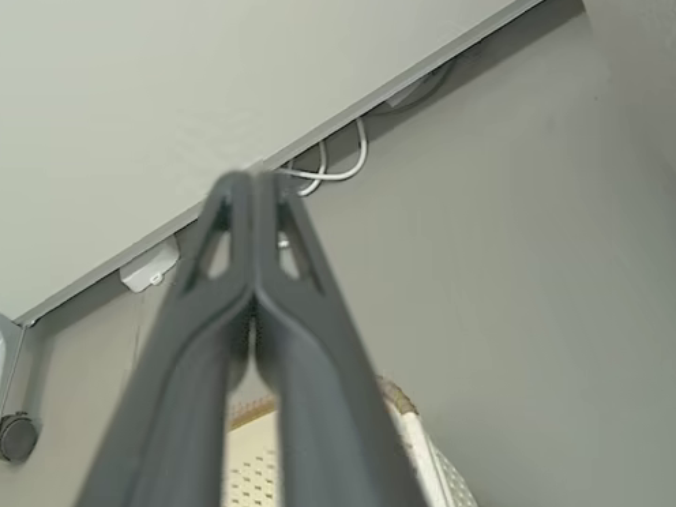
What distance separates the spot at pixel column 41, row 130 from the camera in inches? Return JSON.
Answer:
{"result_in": 29.9}
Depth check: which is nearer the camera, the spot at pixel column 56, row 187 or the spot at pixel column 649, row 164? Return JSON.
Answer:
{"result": "spot at pixel column 649, row 164"}
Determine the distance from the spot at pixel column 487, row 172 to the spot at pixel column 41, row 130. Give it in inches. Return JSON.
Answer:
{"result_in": 20.7}
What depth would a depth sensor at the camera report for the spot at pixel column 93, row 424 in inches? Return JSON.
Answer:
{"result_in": 34.7}
